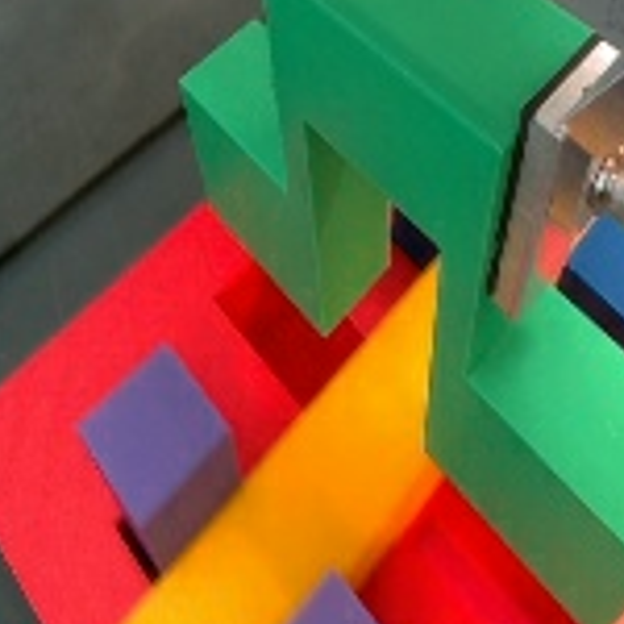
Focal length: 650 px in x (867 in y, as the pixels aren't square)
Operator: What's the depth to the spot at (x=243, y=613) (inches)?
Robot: 7.3 inches.
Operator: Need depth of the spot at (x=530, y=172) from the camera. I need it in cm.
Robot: 11.0 centimetres.
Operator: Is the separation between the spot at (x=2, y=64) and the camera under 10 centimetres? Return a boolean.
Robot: False
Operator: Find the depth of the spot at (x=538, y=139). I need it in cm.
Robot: 10.5 centimetres.
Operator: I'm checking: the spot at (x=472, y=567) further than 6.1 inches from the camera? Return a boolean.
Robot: True
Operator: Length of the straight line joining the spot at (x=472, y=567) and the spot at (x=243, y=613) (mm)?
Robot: 115 millimetres.
